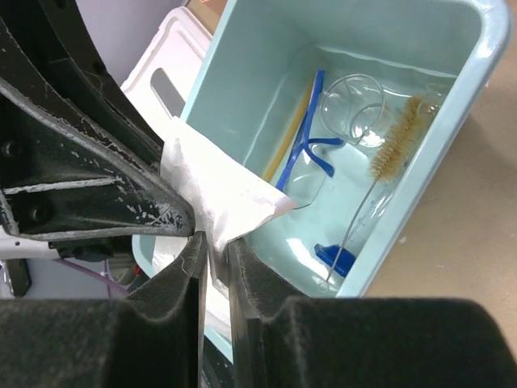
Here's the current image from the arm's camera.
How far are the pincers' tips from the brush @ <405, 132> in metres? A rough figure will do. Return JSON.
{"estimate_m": 0.24}
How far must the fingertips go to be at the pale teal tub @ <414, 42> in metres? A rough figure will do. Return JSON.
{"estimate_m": 0.23}
